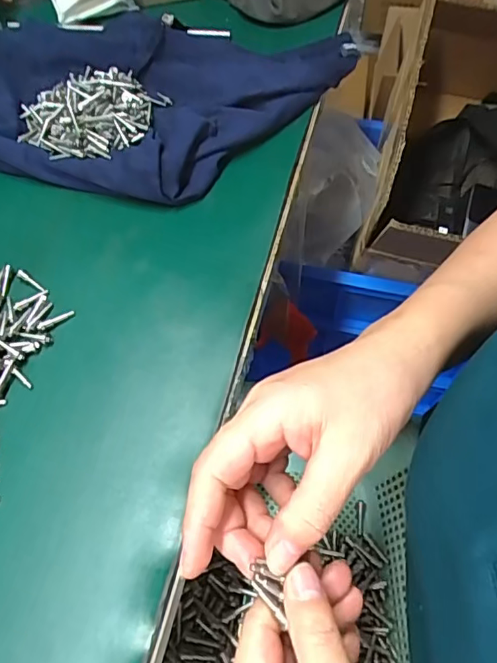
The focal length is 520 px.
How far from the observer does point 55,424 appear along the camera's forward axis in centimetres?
29.5

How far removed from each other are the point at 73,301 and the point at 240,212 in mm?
133

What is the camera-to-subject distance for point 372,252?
58.3cm

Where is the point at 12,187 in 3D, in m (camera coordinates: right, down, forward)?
(-0.186, -0.114, 0.395)

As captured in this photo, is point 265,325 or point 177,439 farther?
point 265,325

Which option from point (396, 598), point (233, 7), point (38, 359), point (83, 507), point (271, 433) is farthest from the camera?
point (233, 7)

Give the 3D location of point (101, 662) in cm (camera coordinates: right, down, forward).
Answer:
(-6.5, 14.6, 23.5)

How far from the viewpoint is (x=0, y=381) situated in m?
0.302

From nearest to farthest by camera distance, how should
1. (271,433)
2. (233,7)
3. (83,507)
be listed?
(271,433)
(83,507)
(233,7)

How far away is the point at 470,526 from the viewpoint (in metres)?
0.198

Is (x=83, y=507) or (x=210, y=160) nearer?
(x=83, y=507)

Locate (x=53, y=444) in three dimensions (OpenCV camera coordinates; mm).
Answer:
(-109, 63, 289)

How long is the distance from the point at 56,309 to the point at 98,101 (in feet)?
0.599

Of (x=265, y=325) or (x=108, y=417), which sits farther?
(x=265, y=325)

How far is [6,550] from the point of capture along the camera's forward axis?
0.261 meters

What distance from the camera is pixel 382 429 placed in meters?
0.234

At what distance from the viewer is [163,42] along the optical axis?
444 millimetres

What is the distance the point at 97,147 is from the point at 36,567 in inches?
11.54

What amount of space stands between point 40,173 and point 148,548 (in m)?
0.286

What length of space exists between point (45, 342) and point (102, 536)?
12.3 cm

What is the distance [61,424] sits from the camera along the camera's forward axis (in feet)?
0.966

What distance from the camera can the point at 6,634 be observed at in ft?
0.796

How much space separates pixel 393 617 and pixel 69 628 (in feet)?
0.729
